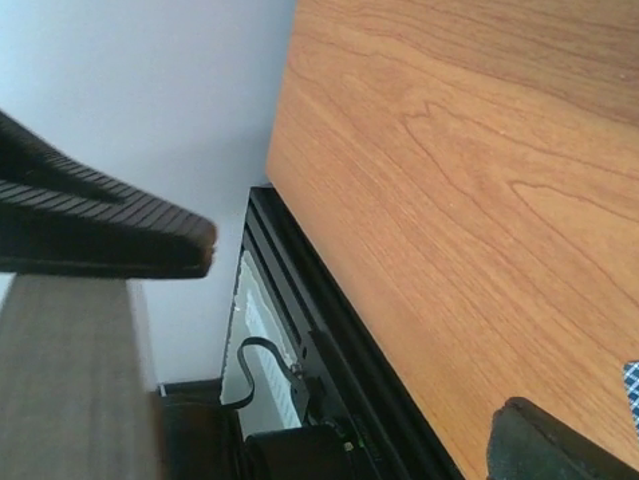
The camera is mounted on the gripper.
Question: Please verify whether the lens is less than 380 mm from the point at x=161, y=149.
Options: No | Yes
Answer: No

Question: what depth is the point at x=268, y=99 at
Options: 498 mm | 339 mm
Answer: 498 mm

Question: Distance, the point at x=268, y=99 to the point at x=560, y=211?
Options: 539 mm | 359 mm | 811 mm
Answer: 359 mm

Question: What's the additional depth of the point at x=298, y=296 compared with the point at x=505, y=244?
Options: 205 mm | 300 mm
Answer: 205 mm

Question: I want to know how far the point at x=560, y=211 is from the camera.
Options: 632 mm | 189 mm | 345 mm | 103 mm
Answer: 189 mm

